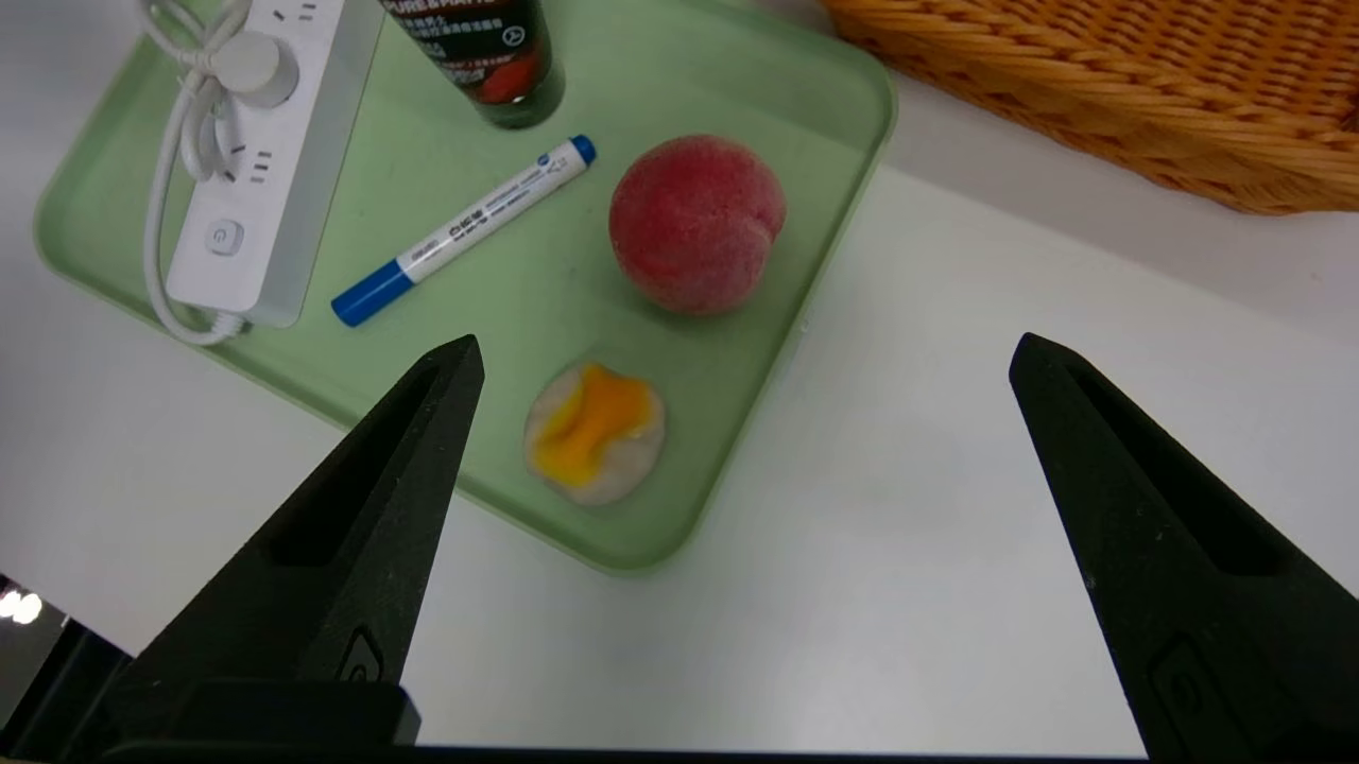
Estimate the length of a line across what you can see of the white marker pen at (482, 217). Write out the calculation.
Real size ≈ 14.5 cm
Edge pixels: (338, 316), (591, 143)
Apparent size = sqrt((591 - 338)^2 + (316 - 143)^2) = 306 px
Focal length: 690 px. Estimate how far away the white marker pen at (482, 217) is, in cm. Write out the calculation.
Distance = focal length * real size / apparent size = 690 * 14.5 / 306 = 32.7 cm
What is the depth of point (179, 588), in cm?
32.6
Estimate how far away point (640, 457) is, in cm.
29.2
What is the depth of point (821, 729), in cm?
28.9
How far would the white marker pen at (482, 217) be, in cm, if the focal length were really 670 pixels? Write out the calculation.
Distance = focal length * real size / apparent size = 670 * 14.5 / 306 = 31.7 cm
